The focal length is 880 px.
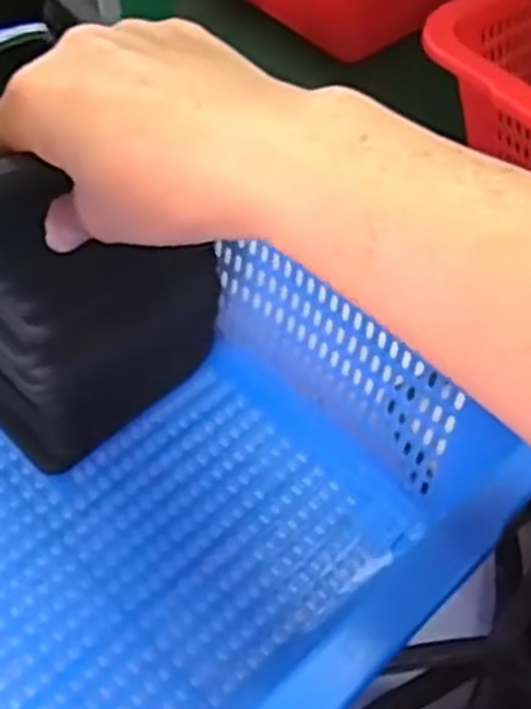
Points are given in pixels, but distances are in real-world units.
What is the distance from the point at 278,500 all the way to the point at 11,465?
5.44 inches

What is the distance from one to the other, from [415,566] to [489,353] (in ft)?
0.40

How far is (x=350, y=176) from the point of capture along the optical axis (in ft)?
0.72

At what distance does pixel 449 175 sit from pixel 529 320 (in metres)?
0.04

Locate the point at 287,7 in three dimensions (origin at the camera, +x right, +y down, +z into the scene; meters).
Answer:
(0.018, -0.276, 0.690)

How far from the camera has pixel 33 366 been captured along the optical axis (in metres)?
0.39

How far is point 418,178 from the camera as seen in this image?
21.7 cm

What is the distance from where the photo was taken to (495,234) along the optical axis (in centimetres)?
20.1

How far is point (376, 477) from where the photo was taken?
0.44 m

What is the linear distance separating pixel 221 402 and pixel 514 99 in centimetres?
22.8

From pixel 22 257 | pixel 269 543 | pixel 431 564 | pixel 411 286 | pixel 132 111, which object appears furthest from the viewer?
pixel 269 543

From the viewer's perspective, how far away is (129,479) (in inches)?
17.95

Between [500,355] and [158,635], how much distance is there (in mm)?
260

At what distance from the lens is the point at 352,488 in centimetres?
44.7

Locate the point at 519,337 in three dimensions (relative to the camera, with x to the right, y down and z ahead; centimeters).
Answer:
(5.8, -0.4, 19.8)

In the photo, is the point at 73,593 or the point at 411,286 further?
the point at 73,593

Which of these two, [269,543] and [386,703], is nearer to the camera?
[386,703]

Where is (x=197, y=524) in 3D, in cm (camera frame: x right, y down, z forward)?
(-3.2, 8.3, 43.9)

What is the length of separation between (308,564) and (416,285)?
239 millimetres

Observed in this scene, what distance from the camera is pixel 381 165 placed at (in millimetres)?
222

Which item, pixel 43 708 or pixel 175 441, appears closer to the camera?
pixel 43 708

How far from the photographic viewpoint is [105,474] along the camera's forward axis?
458mm

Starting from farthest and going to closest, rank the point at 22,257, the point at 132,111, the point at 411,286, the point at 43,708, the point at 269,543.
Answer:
1. the point at 269,543
2. the point at 43,708
3. the point at 22,257
4. the point at 132,111
5. the point at 411,286
